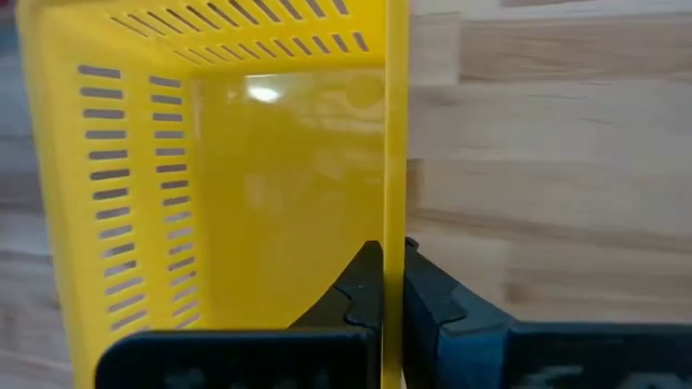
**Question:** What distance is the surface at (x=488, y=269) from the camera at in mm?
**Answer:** 196 mm

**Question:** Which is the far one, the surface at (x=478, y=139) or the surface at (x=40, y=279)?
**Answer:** the surface at (x=40, y=279)

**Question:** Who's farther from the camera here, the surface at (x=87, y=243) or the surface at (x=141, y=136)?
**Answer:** the surface at (x=141, y=136)

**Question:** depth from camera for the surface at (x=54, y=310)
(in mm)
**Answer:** 291 mm

